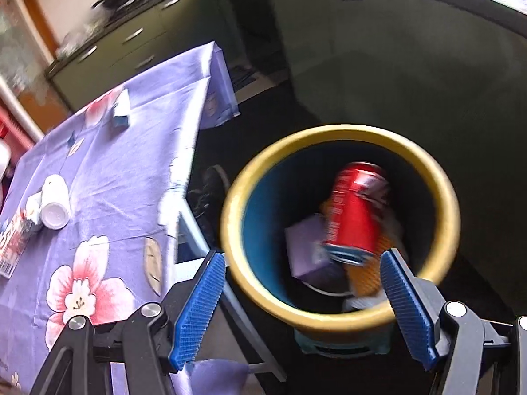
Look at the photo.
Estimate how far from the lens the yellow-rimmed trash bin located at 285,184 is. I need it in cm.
The yellow-rimmed trash bin located at 285,184 sits 35.1 cm from the camera.
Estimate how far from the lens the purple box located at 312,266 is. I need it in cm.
The purple box located at 312,266 sits 33.6 cm from the camera.
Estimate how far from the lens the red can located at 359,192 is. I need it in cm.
The red can located at 359,192 sits 30.2 cm from the camera.
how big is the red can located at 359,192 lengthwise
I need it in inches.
The object referred to as the red can located at 359,192 is roughly 4.8 in long.
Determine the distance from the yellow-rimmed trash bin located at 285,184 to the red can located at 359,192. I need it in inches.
The yellow-rimmed trash bin located at 285,184 and the red can located at 359,192 are 3.9 in apart.
